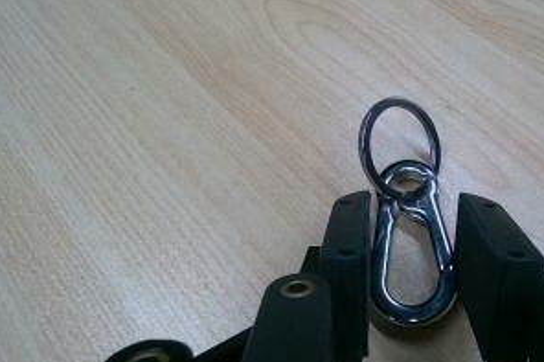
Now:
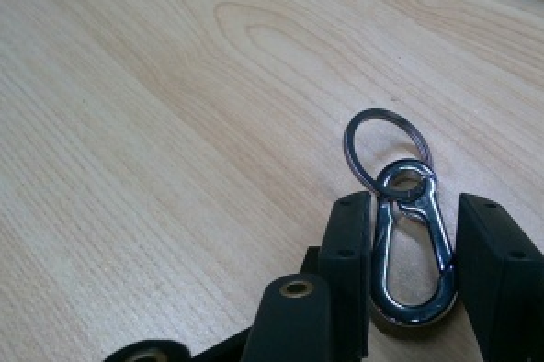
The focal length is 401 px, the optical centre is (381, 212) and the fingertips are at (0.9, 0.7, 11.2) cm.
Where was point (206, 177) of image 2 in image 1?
[257, 174]
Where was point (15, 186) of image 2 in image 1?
[62, 172]
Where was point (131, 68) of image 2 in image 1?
[180, 59]
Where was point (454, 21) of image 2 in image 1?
[511, 30]
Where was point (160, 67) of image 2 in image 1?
[210, 58]
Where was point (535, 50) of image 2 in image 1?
out of view
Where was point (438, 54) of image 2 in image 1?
[494, 63]
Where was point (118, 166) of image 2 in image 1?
[166, 158]
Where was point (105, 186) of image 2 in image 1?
[153, 178]
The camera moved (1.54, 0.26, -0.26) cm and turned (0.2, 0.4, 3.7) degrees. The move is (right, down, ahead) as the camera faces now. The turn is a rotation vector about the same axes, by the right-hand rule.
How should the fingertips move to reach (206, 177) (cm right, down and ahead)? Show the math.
In image 1: (257, 174)
Lens distortion: small
With the camera's turn undone = (257, 174) rotated by (-0.2, -0.4, -3.7) degrees = (252, 184)
Shift in x = 252 - 206 = 46 px
Pixels from centre = 252 - 381 = -129 px
Depth = (focal length * move right - pixels from centre * move ahead) / shift = (401 * 1.54 - (-129) * (-0.26)) / 46 = (617.54 - 33.54) / 46 = 584 / 46 = 12.7 cm
Right of the camera = (x - centre x) * depth / focal length = (206 - 381) * 12.7 / 401 = -5.5 cm
Down from the camera = (y - centre y) * depth / focal length = (177 - 212) * 12.7 / 401 = -1.1 cm
Offset = (right, down, depth) - fingertips = (-5.5, -1.1, 12.7) - (0.9, 0.7, 11.2) = (-6.4, -1.8, 1.5) cm
Is that point where the fingertips would close? no
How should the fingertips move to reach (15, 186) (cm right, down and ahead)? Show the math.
In image 1: (62, 172)
Lens distortion: small
With the camera's turn undone = (62, 172) rotated by (-0.2, -0.4, -3.7) degrees = (56, 194)
Shift in x = 56 - 15 = 41 px
Pixels from centre = 56 - 381 = -325 px
Depth = (focal length * move right - pixels from centre * move ahead) / shift = (401 * 1.54 - (-325) * (-0.26)) / 41 = (617.54 - 84.5) / 41 = 533.04 / 41 = 13.0 cm
Right of the camera = (x - centre x) * depth / focal length = (15 - 381) * 13.0 / 401 = -11.9 cm
Down from the camera = (y - centre y) * depth / focal length = (186 - 212) * 13.0 / 401 = -0.8 cm
Offset = (right, down, depth) - fingertips = (-11.9, -0.8, 13.0) - (0.9, 0.7, 11.2) = (-12.8, -1.5, 1.8) cm
Is that point where the fingertips would close? no
